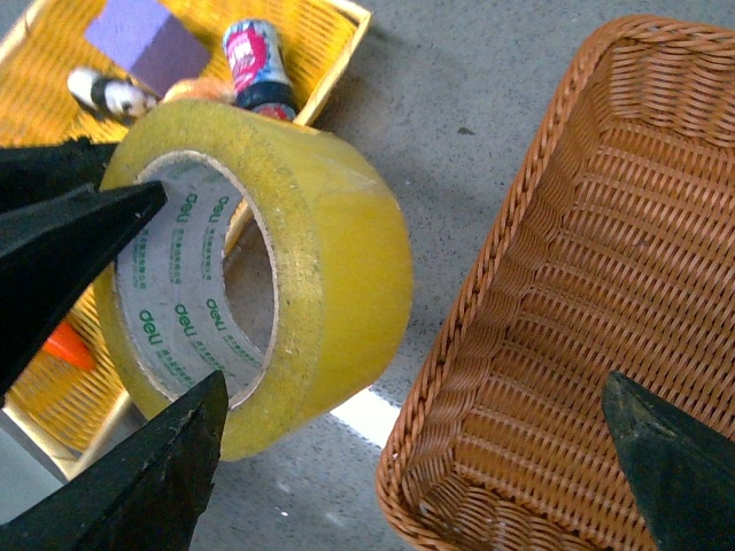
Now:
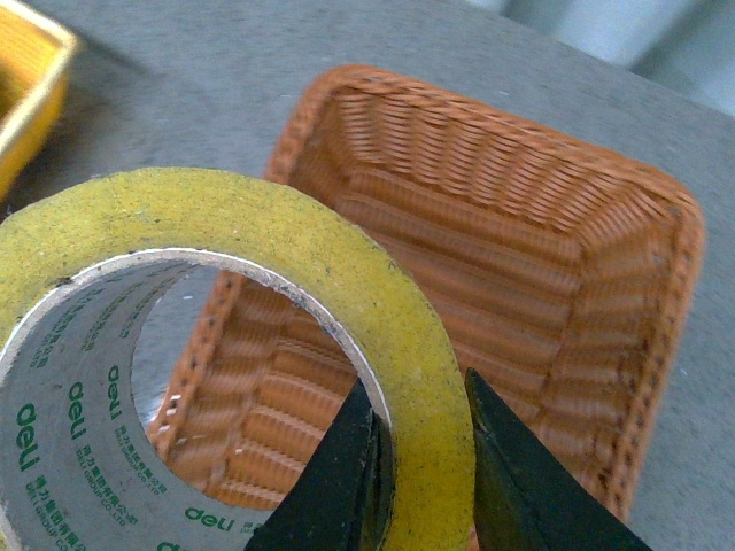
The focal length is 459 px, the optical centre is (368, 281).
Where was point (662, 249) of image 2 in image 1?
out of view
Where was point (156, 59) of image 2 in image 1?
[412, 32]
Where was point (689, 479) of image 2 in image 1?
out of view
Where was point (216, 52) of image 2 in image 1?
[466, 22]
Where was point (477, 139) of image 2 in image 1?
out of view
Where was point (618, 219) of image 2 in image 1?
out of view
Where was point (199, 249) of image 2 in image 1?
moved
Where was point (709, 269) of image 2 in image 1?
out of view
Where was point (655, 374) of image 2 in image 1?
out of view
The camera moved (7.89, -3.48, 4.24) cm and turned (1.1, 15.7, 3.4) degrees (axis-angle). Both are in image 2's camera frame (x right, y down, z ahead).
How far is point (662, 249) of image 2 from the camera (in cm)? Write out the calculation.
Same point in image 1: out of view, so can't triangulate
Depth: about 26.4 cm
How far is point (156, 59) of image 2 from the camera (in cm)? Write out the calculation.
Same point in image 1: (412, 32)
Lens distortion: small
With the camera's turn undone = (412, 32) rotated by (-1.1, -15.7, -3.4) degrees = (271, 41)
Disparity in x = 271 - 156 = 115 px
Pixels from centre = 271 - 368 = -97 px
Depth = (focal length * move right - pixels from centre * move ahead) / disparity = (459 * 7.89 - (-97) * 4.24) / 115 = (3621.51 - (-411.28)) / 115 = 4032.79 / 115 = 35.1 cm
